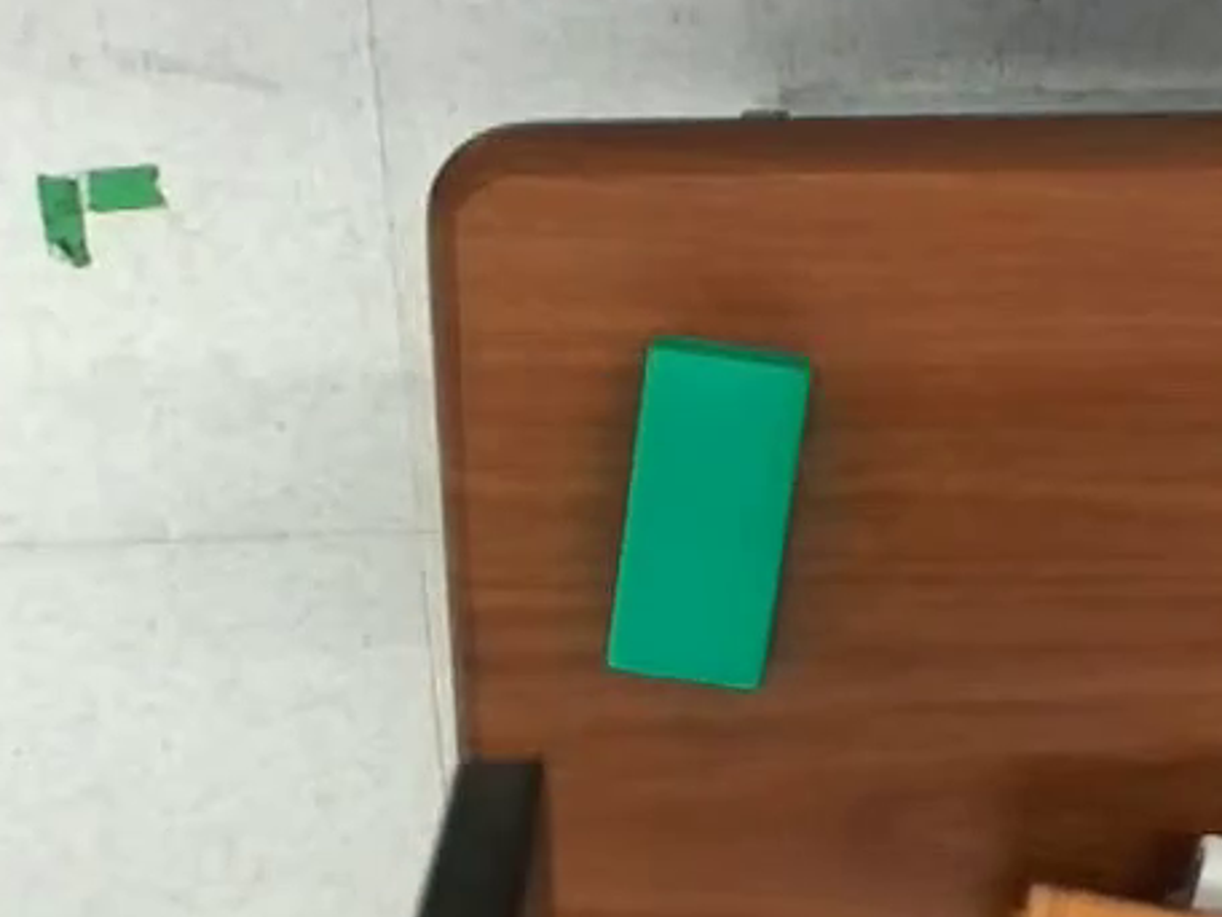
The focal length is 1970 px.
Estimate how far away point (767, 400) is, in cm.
33.6
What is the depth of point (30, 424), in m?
1.164
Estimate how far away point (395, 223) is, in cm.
110.5
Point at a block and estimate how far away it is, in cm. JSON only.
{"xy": [722, 416], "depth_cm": 33.7}
